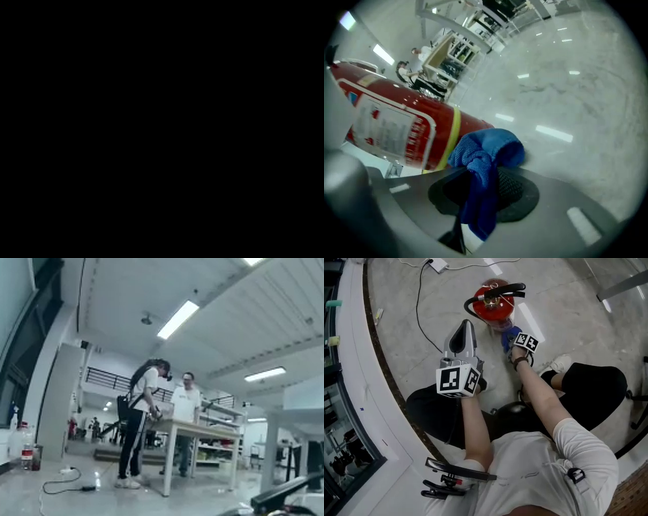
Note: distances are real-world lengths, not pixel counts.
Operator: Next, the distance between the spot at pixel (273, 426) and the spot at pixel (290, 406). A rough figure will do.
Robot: About 0.3 m
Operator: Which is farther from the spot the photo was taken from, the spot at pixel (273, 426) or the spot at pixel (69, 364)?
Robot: The spot at pixel (69, 364)
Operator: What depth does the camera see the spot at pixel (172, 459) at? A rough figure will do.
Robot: About 1.5 m
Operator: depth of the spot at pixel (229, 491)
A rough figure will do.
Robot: About 1.7 m
